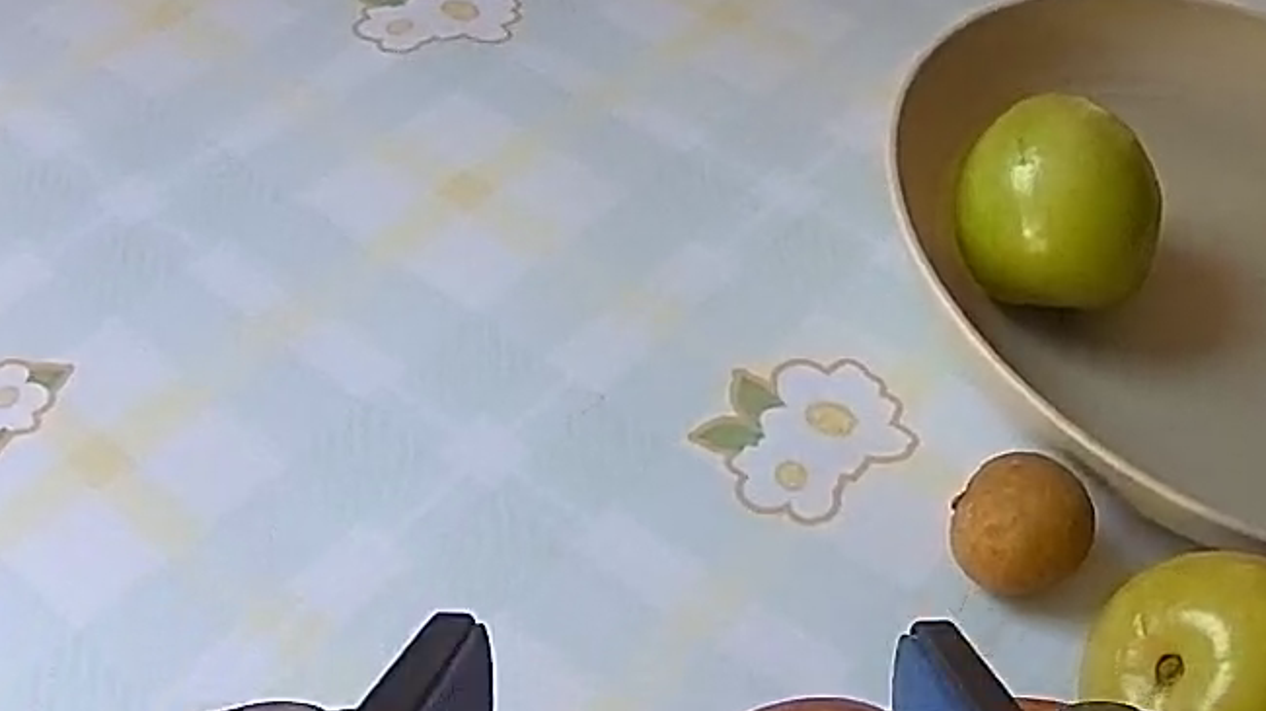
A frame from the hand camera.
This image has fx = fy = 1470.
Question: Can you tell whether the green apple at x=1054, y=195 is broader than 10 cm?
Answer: No.

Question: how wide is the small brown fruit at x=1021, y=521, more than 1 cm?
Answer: Yes.

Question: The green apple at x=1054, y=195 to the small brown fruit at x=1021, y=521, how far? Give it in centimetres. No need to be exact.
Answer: 8 cm.

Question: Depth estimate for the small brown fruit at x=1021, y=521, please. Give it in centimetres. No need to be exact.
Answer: 27 cm.

